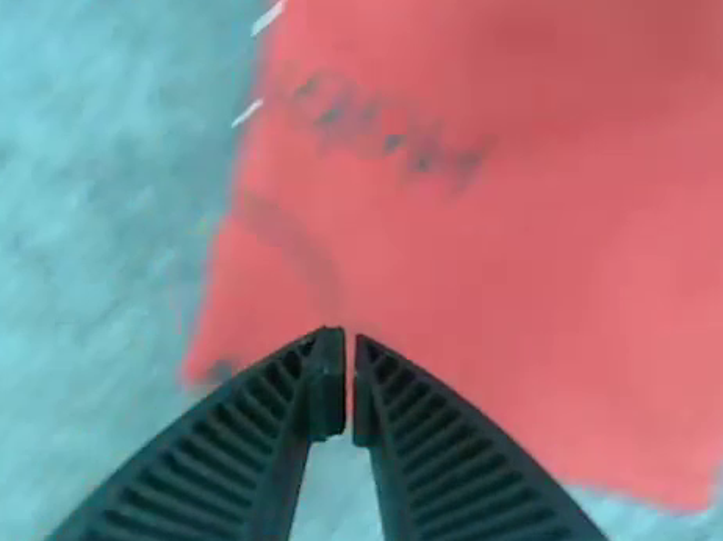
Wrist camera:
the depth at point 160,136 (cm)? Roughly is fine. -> 22
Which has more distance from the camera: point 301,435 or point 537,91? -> point 537,91
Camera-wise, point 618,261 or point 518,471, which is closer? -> point 518,471
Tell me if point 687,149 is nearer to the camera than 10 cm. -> no
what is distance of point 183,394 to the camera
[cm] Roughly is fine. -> 25
